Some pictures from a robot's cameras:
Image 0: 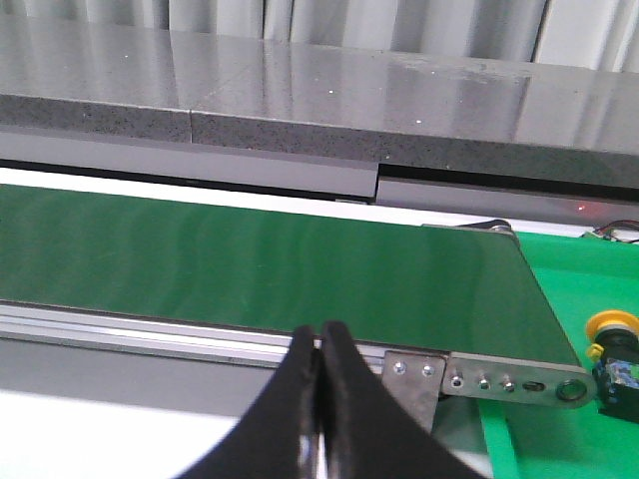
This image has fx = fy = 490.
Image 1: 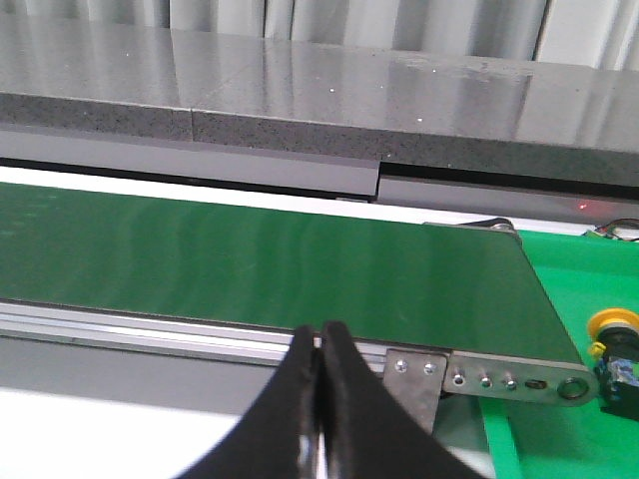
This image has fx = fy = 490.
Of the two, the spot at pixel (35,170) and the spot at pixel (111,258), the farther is the spot at pixel (35,170).
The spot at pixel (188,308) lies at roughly 29 centimetres from the camera.
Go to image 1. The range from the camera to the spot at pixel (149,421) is 30 centimetres.
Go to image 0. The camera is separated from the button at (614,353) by 34 centimetres.
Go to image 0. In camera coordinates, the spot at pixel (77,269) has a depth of 32 centimetres.
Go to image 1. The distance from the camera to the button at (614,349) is 34 centimetres.
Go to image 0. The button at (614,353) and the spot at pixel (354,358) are 32 centimetres apart.
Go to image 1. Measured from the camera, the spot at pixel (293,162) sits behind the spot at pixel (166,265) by 26 centimetres.
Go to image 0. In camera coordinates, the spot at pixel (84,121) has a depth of 58 centimetres.
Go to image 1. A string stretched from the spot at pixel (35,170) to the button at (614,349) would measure 64 centimetres.
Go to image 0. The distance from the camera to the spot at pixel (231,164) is 60 centimetres.
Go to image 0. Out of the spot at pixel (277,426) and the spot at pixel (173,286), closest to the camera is the spot at pixel (277,426).
